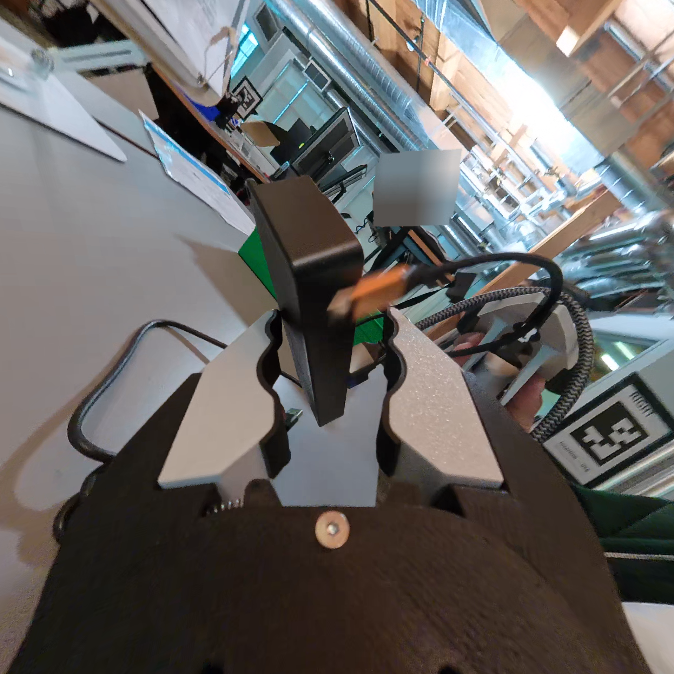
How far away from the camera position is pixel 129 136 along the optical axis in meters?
0.447

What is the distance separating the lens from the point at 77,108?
356 millimetres

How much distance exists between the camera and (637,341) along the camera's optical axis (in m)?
2.856

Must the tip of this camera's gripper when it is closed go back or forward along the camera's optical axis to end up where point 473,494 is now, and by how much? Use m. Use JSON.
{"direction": "back", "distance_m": 0.093}

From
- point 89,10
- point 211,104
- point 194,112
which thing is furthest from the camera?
point 89,10

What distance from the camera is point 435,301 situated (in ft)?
14.490

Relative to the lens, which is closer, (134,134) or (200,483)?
(200,483)

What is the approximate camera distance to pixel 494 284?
281.6 cm

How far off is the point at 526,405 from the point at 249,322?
0.280 m

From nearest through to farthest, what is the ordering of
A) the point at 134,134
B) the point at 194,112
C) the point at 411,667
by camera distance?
the point at 411,667 → the point at 134,134 → the point at 194,112

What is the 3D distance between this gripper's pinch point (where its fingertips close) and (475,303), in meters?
0.111

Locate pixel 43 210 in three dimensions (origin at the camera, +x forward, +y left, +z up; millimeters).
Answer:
(200, 208, 90)

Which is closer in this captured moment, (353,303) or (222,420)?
(222,420)

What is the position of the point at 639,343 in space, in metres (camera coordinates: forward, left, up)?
(2.843, -3.041, -0.069)

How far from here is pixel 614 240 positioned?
2.258 meters

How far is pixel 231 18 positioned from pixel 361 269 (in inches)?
18.46

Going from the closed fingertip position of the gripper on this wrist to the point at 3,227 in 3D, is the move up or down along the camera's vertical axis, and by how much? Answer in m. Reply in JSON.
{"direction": "up", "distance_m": 0.050}

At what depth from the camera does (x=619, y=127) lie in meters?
2.011

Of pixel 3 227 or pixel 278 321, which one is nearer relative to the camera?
pixel 278 321

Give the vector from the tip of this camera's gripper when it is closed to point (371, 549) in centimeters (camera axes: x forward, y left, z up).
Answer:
(-10.5, -0.6, -5.0)

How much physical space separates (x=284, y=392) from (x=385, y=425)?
0.225 m

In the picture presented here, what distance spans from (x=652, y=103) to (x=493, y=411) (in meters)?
3.897

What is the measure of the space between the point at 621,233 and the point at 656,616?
2.947 metres

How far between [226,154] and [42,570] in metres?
2.808

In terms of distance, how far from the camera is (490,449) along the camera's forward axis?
68mm

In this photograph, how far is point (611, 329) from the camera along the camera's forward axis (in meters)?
3.221

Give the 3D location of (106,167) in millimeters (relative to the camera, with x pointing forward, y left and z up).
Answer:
(316, 258, 190)
